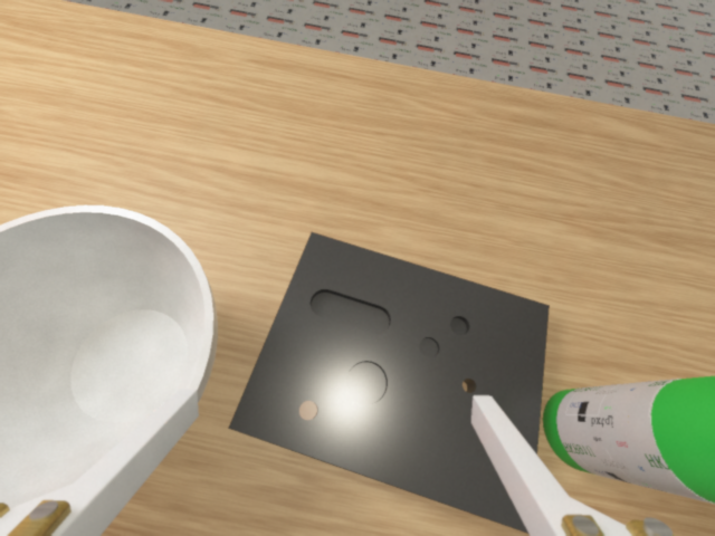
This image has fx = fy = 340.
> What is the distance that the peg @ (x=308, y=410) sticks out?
1.0 cm.
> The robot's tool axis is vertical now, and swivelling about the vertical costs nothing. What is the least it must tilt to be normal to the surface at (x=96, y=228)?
76 deg.
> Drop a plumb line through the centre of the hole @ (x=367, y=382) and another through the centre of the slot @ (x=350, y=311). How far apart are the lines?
4.4 cm.
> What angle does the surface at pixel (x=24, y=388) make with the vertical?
36 deg.
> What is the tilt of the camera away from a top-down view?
23 deg.
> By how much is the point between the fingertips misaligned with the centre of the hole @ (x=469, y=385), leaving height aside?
8.2 cm.
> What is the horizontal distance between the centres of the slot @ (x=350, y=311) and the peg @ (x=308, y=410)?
6.3 cm.
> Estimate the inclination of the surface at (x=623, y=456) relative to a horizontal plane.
90 deg.
